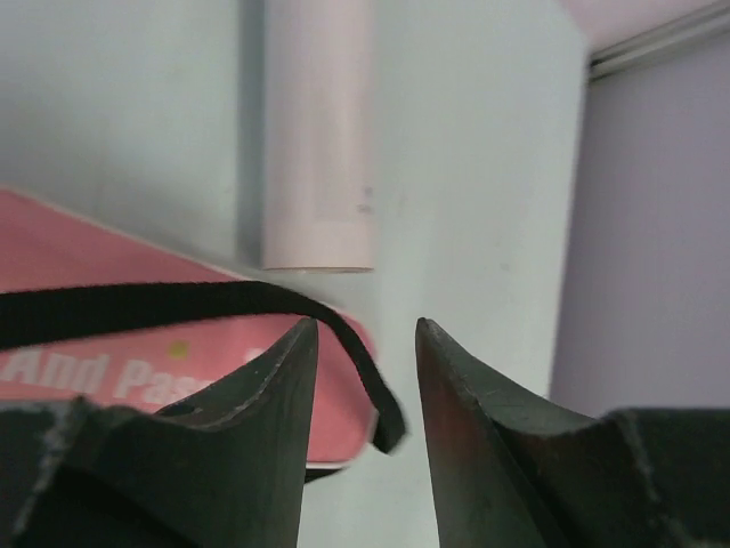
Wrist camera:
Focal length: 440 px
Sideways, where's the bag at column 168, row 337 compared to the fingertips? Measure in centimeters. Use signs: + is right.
-9.5
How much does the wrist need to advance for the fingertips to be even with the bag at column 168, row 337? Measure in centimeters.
2.9
